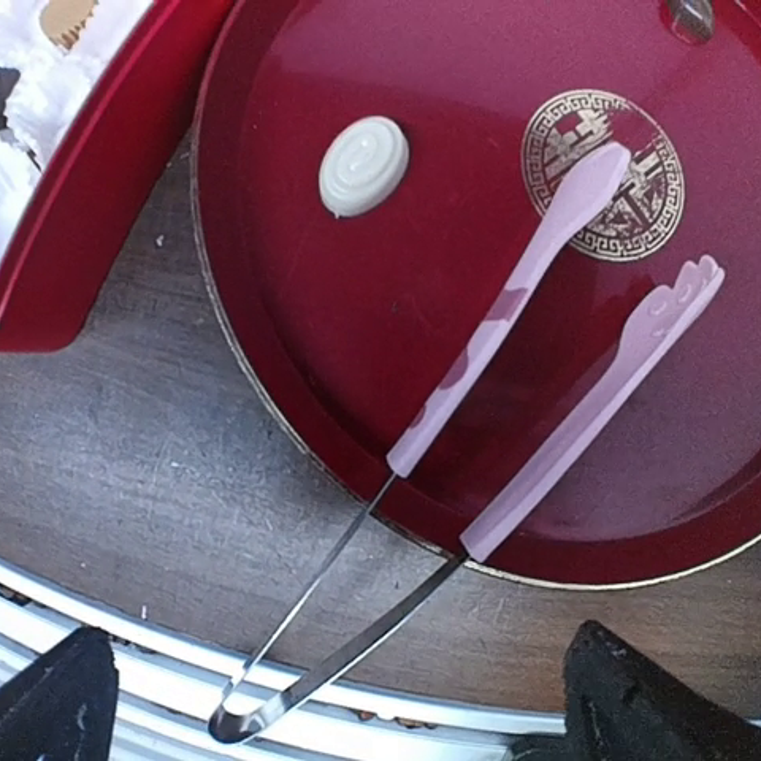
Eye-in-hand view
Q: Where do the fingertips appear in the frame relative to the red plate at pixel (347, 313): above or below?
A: below
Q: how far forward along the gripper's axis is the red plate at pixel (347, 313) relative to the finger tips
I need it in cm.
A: 11.9 centimetres
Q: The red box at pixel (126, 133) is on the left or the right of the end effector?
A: left
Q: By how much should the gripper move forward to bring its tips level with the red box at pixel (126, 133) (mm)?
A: 118 millimetres
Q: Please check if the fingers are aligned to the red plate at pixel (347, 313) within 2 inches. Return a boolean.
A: true
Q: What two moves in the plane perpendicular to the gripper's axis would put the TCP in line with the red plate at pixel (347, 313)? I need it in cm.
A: 0.4 centimetres right, then 3.2 centimetres up
